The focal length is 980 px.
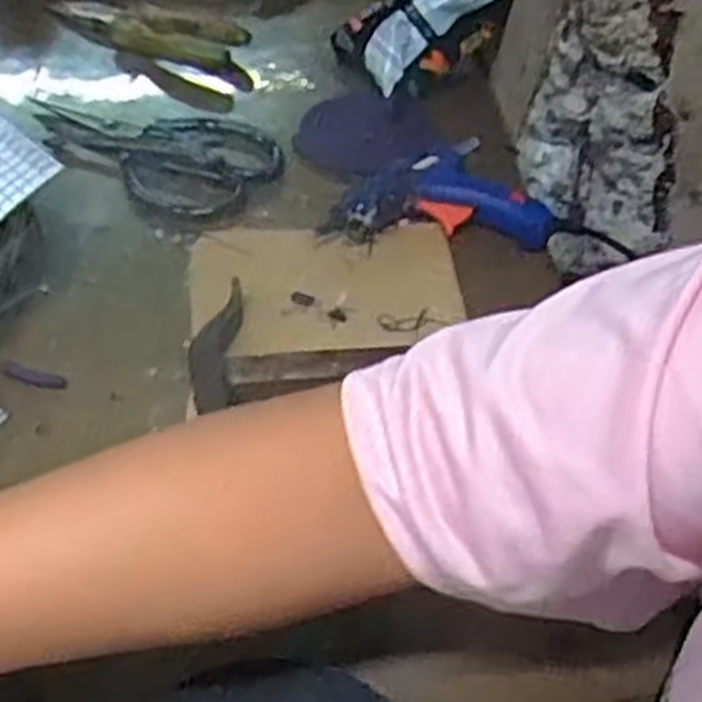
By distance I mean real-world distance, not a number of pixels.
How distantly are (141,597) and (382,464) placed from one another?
0.086m

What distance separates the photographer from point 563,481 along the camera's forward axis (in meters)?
0.275

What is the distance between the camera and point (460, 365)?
1.003ft

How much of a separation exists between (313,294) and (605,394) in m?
0.312

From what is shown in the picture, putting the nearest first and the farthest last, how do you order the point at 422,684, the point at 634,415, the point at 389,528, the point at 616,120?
the point at 634,415 → the point at 389,528 → the point at 422,684 → the point at 616,120

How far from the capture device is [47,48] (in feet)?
2.575

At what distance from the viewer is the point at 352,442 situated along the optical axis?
1.022ft

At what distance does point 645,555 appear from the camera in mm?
284

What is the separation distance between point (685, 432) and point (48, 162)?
373 mm

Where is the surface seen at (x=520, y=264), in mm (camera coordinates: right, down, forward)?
(105, -54, 604)

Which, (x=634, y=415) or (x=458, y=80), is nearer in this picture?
(x=634, y=415)

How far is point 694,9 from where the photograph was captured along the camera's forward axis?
0.505 meters

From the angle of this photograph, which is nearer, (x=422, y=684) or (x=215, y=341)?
(x=422, y=684)

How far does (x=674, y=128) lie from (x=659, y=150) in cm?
1.8

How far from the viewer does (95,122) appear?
0.684m

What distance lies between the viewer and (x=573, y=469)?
273 mm

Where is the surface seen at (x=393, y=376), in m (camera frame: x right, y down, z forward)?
(0.014, 0.008, 0.314)

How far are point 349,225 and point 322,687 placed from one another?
0.956 feet

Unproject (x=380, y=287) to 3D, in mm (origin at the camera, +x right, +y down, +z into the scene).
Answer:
(17, -37, 568)

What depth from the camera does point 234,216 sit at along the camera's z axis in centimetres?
61.8

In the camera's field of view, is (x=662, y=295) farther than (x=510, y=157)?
No

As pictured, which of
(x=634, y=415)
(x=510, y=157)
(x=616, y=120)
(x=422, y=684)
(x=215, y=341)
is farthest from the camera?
(x=510, y=157)
